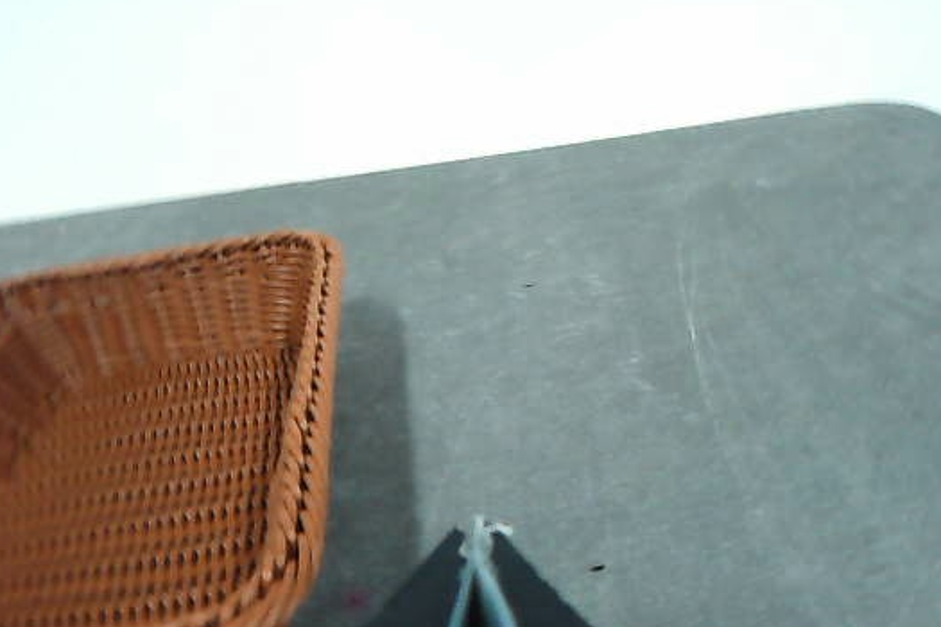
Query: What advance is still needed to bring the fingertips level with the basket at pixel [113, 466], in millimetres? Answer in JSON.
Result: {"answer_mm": 214}
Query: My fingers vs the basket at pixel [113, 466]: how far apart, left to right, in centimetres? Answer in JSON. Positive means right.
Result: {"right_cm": -16.6}
